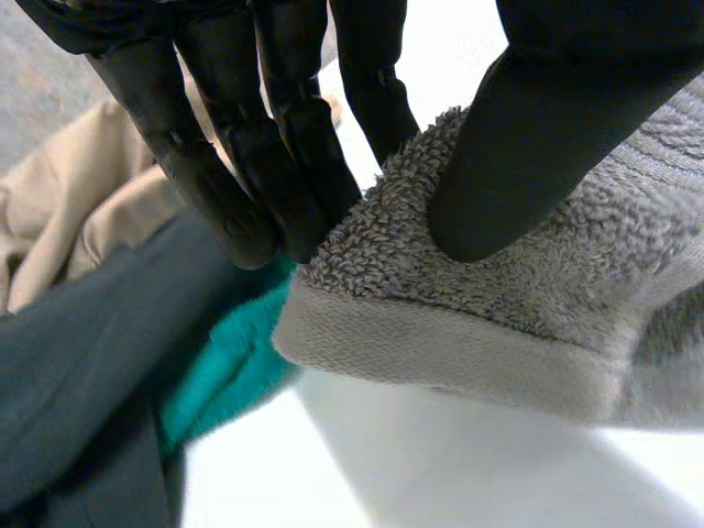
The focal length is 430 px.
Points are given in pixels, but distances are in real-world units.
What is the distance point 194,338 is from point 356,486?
0.337ft

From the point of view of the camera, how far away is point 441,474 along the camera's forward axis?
14.8 cm

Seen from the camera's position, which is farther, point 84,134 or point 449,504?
point 84,134

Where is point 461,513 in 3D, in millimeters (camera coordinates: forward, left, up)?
(137, -35, -79)

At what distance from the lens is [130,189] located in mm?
408

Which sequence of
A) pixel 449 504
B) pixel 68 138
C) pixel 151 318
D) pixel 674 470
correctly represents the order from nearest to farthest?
pixel 674 470
pixel 449 504
pixel 151 318
pixel 68 138

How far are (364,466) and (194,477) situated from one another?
8.7 centimetres

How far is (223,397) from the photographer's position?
0.21m

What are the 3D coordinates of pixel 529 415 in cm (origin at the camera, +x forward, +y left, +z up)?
(14.7, -6.0, -5.1)

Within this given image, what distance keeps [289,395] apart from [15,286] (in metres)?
0.35

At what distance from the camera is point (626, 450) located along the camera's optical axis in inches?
5.01

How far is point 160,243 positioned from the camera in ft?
0.76

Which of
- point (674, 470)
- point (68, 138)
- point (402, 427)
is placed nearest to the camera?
point (674, 470)

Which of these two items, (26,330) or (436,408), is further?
(26,330)

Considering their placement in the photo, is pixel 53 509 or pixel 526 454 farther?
pixel 53 509

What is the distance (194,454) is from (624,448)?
17.9 cm

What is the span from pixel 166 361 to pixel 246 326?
4.2 centimetres

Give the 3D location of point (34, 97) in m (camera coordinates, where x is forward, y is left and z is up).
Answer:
(0.483, 0.360, 0.193)

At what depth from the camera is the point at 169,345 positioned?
0.20 m

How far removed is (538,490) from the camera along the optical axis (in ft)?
0.43

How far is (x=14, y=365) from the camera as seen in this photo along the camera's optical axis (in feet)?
0.64

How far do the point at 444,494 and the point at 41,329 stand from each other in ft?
0.64

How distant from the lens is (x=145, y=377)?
193 millimetres
